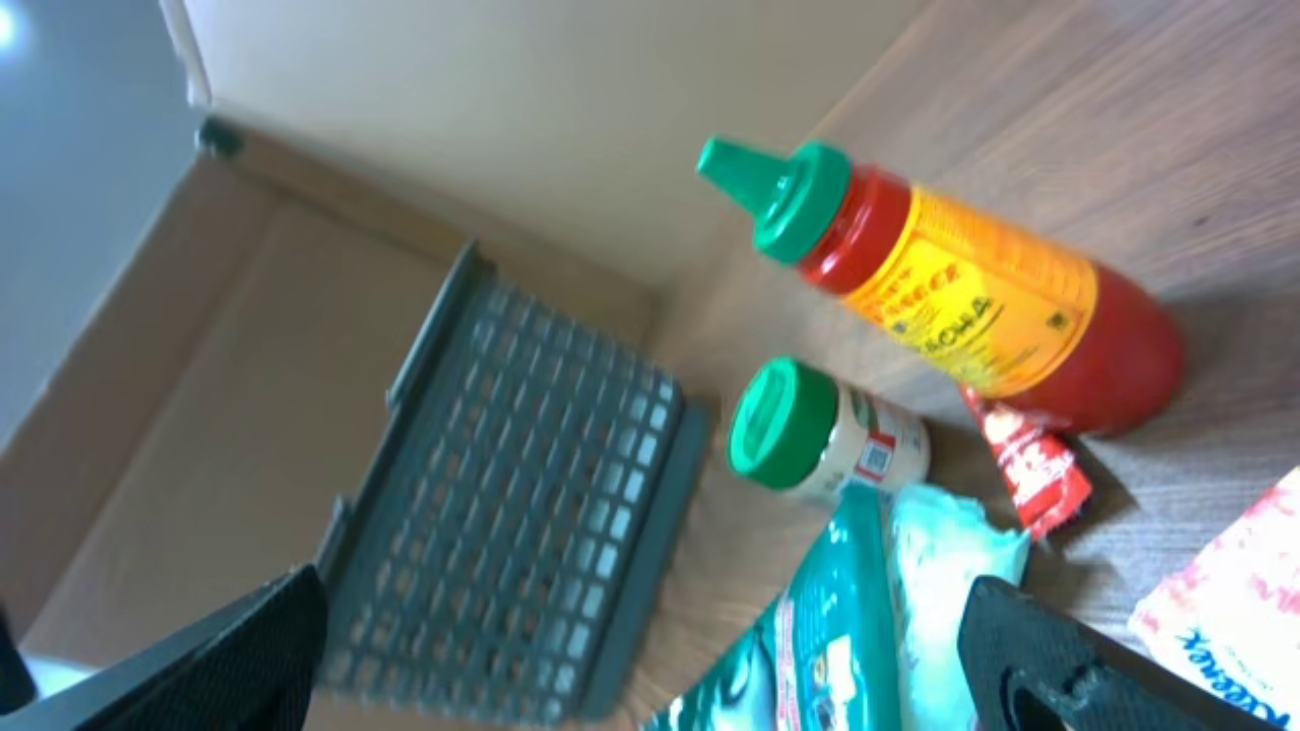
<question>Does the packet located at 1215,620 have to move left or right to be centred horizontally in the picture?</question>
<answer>Left</answer>
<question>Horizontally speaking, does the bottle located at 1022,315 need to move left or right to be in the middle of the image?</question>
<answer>Left</answer>
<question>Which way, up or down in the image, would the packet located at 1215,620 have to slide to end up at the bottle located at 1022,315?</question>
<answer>Up</answer>
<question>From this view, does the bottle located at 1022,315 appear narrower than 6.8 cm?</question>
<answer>Yes</answer>
